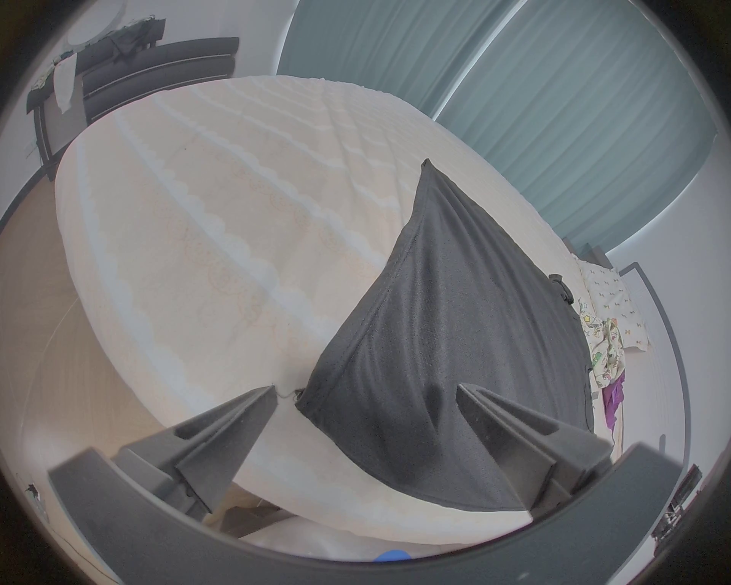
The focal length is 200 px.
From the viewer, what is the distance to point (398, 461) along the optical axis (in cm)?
8.9

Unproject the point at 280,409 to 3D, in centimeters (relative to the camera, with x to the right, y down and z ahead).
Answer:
(-4.4, 6.1, 9.0)

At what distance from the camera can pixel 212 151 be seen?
5.75 inches

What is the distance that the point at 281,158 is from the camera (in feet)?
0.59

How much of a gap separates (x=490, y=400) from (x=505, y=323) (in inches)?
6.44

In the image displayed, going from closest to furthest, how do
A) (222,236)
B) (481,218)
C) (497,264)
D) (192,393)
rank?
(192,393)
(222,236)
(497,264)
(481,218)

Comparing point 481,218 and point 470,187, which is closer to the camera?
point 481,218

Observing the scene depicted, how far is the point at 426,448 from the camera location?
97mm

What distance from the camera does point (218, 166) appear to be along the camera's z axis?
5.55 inches

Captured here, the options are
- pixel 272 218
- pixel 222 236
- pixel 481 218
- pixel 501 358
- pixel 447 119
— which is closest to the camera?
pixel 222 236

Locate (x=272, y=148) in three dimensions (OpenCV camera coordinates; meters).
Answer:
(-0.104, -0.165, 0.183)

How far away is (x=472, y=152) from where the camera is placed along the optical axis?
31.84 inches

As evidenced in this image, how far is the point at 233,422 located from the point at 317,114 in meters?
0.43

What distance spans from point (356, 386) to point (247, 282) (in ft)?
0.29

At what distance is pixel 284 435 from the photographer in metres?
0.08

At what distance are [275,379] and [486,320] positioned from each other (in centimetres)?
19.1

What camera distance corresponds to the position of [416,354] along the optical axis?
125 mm

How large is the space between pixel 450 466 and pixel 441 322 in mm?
105

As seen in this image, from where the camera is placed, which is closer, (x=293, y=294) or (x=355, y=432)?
(x=355, y=432)

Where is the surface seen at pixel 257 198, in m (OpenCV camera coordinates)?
(-0.089, -0.078, 0.143)

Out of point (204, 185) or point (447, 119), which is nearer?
point (204, 185)

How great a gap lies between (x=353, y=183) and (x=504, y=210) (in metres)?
0.49

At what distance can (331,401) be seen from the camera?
96mm
